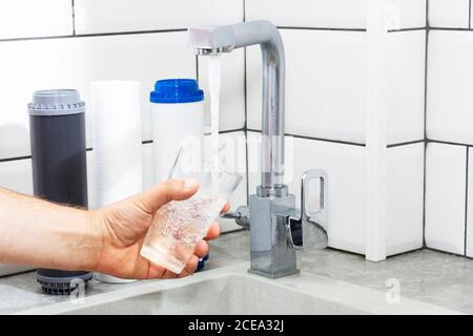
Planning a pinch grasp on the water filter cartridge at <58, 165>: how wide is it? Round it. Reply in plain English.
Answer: The span of the water filter cartridge at <58, 165> from edge to edge is 6 cm.
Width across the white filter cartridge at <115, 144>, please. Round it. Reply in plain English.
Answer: The estimated width of the white filter cartridge at <115, 144> is 6 cm.
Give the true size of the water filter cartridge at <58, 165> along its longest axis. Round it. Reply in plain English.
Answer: End to end, the water filter cartridge at <58, 165> spans about 25 cm.
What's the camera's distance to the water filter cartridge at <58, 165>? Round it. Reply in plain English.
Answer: The scene depth at the water filter cartridge at <58, 165> is 182 cm.
